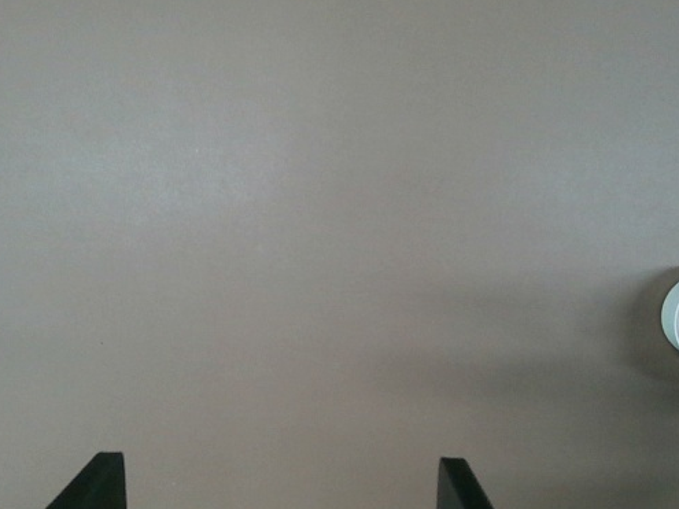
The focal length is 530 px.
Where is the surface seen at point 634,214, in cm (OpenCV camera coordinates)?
(33.4, -4.4, 61.9)

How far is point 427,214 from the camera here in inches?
24.41

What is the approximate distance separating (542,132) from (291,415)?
1.435 ft

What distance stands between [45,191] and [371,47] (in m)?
0.41

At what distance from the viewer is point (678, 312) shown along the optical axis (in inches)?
23.13

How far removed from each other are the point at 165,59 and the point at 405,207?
0.32 meters

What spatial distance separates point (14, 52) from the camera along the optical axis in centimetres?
61.2

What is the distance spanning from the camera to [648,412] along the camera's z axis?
24.65 inches

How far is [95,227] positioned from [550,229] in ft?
1.75

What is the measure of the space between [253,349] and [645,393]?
46.4 centimetres

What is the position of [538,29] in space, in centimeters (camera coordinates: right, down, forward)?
(21.9, -24.8, 61.0)

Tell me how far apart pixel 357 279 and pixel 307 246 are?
0.07 meters

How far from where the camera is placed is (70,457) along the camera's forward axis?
635 mm

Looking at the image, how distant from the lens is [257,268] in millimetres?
623

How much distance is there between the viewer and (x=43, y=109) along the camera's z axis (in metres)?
0.62

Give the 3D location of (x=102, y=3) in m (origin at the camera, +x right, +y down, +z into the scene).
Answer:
(-0.272, -0.287, 0.610)

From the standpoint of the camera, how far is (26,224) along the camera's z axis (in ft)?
2.04

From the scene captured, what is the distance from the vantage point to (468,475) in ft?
0.45
